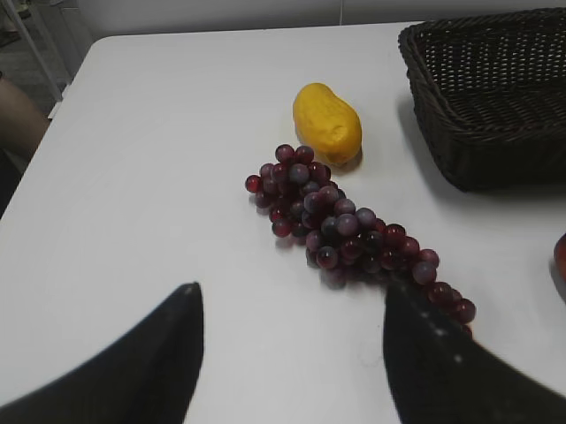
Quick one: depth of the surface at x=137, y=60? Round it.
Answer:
64 cm
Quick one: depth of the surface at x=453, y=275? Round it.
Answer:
38 cm
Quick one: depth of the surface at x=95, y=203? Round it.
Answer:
46 cm
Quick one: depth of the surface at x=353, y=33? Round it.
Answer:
65 cm
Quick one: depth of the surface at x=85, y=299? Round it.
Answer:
39 cm
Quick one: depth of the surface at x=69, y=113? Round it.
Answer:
57 cm
